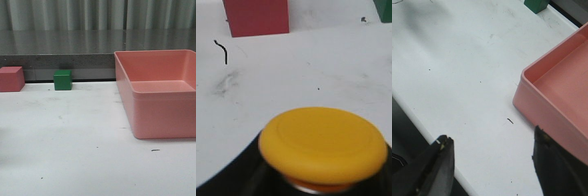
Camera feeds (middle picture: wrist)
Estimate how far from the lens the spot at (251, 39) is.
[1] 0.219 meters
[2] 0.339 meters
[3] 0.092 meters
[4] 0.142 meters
2
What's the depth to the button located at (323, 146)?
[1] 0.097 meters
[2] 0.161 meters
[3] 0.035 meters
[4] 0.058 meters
1
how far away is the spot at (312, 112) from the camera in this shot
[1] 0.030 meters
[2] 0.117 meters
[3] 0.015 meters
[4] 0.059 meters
2
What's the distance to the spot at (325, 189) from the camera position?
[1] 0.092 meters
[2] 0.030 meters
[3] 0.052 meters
1
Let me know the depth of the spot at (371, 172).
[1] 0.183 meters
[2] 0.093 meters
2
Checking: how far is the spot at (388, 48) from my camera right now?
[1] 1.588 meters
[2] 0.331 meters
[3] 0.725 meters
2
